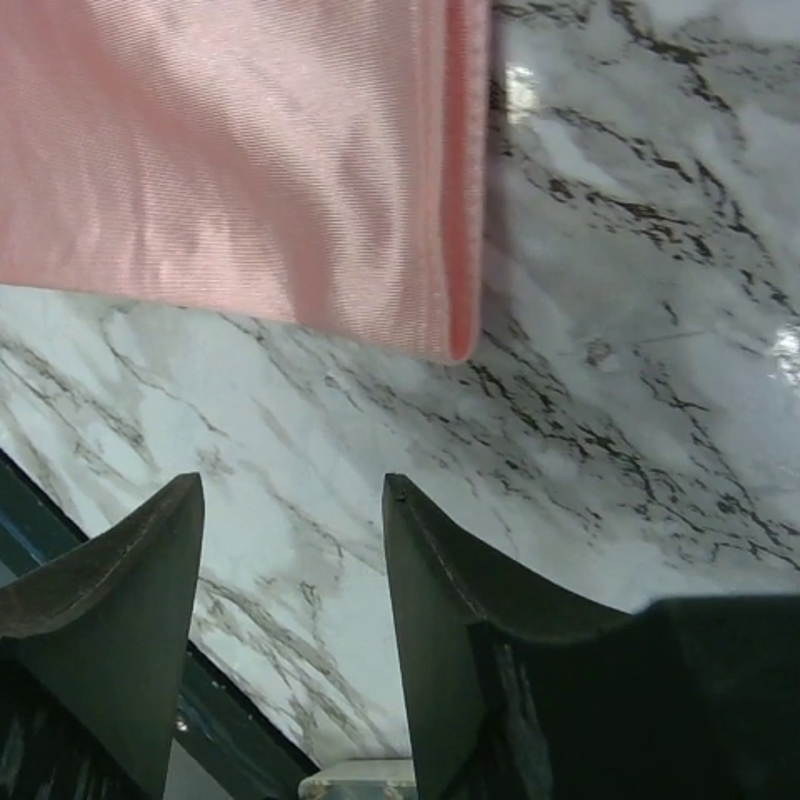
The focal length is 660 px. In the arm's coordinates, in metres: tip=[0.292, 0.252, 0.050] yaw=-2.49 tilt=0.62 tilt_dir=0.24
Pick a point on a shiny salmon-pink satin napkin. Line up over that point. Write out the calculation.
Shiny salmon-pink satin napkin: at (270, 159)
Going straight down, the gripper lands at: (370, 408)
Offset right in the image ~ -0.024 m
Offset up in the image ~ 0.062 m
Image right, in the arm's axes = (cos(yaw), sin(yaw)) = (cos(-2.49), sin(-2.49)) = (-0.795, -0.606)
Image up, in the arm's axes = (-sin(yaw), cos(yaw)) = (0.606, -0.795)
Move = offset right * image right + offset up * image up = -0.024 * (-0.795, -0.606) + 0.062 * (0.606, -0.795) = (0.057, -0.035) m
Goal = tip + move = (0.292, 0.252) + (0.057, -0.035) = (0.349, 0.217) m
Length of the move = sqrt(0.057**2 + (-0.035)**2) = 0.067 m
Already lined up (within 0.02 m)? 0.067 >= 0.02, so no
